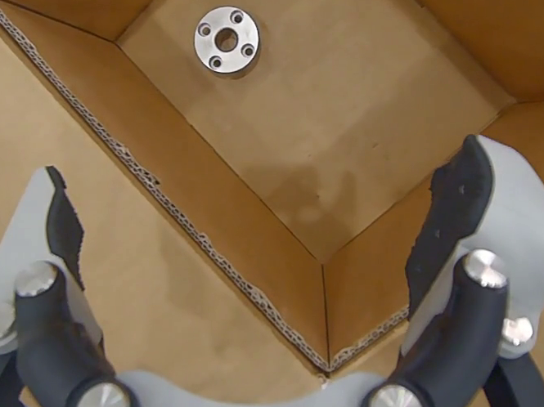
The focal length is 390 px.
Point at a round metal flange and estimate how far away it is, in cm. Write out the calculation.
Location: (227, 39)
Endpoints: (227, 6), (227, 75)
Size in pixels = 75 - 6 = 69 px
Real size ≈ 6.0 cm
Depth = focal length * real size / size in pixels = 390 * 6.0 / 69 = 33.9 cm
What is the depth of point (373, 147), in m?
0.343
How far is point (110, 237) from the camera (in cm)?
20.8
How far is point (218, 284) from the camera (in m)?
0.208
